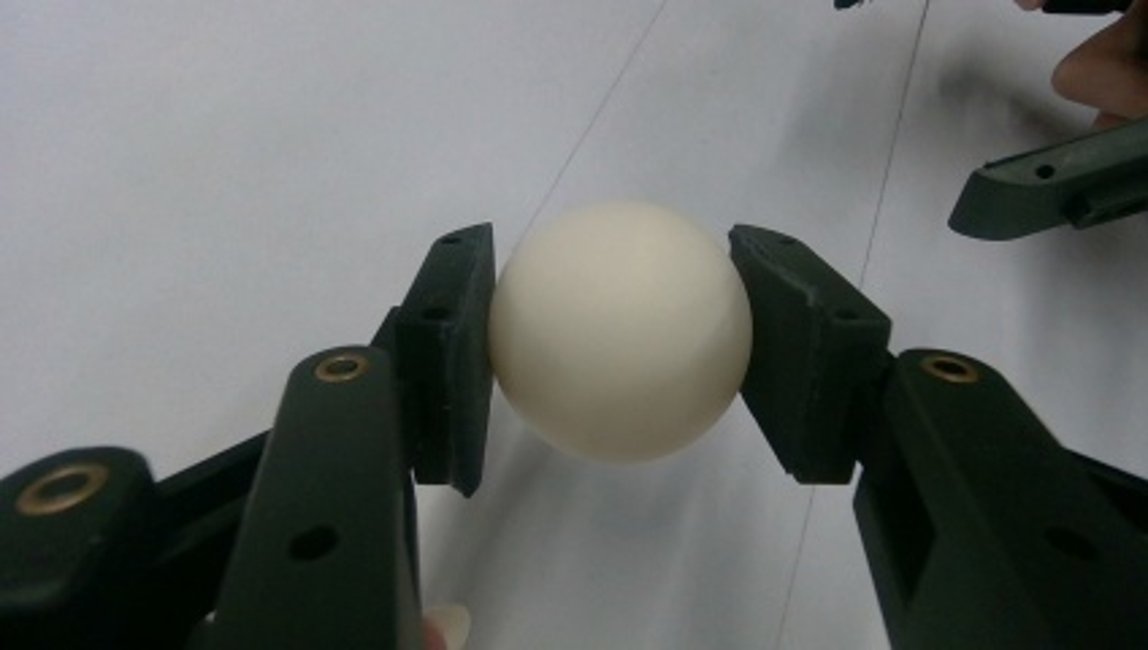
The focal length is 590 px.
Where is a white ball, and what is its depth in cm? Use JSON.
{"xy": [618, 307], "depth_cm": 6.8}
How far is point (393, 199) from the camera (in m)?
0.153
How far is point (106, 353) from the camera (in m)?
0.122
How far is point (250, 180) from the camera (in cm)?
14.6
